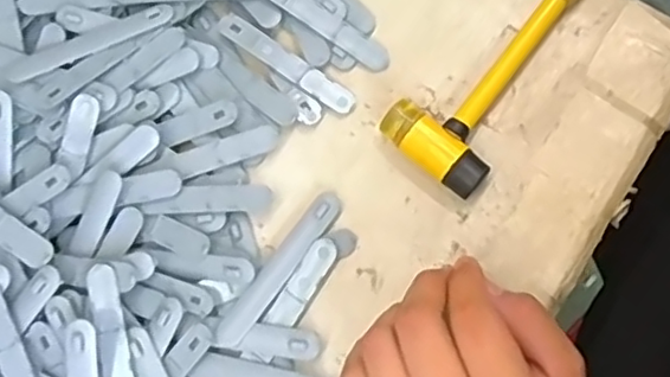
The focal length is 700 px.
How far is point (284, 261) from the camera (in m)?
0.374
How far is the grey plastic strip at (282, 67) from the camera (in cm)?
41.0
